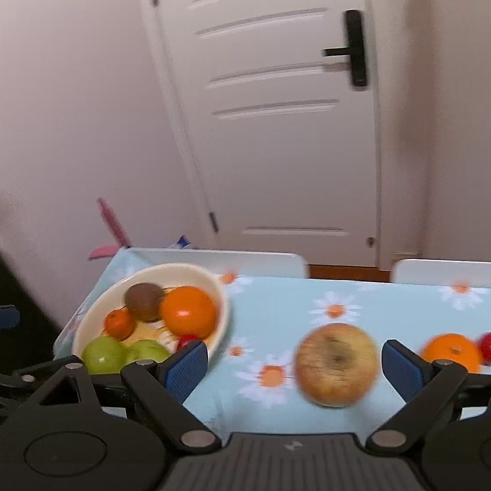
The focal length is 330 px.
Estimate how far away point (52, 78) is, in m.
0.597
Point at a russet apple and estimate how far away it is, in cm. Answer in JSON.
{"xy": [336, 364], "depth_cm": 24.3}
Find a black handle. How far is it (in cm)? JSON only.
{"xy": [353, 50], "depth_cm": 86.4}
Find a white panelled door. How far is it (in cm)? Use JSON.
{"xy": [288, 153], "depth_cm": 119.7}
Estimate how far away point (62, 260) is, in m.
0.760
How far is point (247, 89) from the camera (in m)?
1.051
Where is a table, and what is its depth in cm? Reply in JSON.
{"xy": [418, 305], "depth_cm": 34.1}
